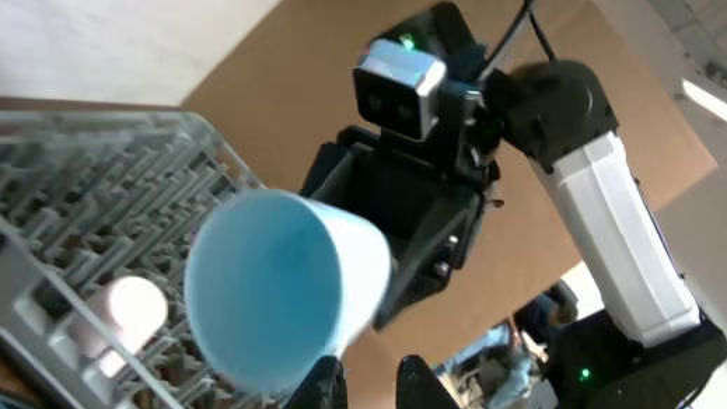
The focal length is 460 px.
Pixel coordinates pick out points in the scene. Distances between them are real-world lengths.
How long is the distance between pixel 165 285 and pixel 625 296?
515 mm

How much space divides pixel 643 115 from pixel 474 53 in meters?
0.72

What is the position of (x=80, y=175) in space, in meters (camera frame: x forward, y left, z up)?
(0.581, 0.358, 0.036)

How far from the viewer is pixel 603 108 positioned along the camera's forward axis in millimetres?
316

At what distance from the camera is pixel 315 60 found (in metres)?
0.94

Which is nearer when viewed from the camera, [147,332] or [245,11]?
[147,332]

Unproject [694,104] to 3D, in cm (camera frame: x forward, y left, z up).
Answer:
(289.5, -214.4, 65.0)

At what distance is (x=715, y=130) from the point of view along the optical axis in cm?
290.3

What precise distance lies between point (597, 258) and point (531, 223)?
23.96 inches

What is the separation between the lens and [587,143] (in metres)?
0.32

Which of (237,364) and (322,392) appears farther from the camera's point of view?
(237,364)

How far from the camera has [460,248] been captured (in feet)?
0.81

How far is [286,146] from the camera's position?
985mm

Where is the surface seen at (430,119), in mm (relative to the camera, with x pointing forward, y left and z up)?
(236, -35, 44)

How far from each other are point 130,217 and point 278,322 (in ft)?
1.70

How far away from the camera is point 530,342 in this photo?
337.4 centimetres

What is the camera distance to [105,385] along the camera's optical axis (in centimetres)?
38.0

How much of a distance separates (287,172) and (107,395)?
661 millimetres

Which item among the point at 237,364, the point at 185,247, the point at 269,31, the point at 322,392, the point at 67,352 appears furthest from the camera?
the point at 269,31

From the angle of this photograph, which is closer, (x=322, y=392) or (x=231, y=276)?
(x=322, y=392)

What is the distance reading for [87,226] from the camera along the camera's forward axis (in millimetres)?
547

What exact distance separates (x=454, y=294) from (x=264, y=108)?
57.6 cm

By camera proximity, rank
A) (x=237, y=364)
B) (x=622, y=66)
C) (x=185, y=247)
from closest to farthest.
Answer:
(x=237, y=364)
(x=185, y=247)
(x=622, y=66)
